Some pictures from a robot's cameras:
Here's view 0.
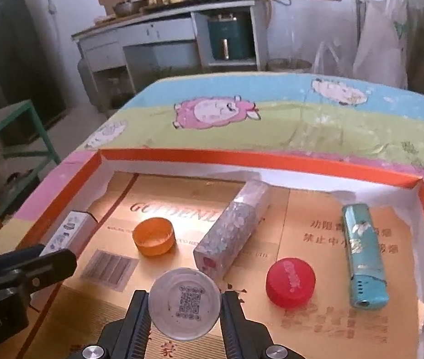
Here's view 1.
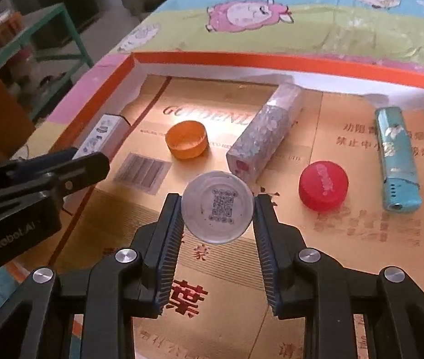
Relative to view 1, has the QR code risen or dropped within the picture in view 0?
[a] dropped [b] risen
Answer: a
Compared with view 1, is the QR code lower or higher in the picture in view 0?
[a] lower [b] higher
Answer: a
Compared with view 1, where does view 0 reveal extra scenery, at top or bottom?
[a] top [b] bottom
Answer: a
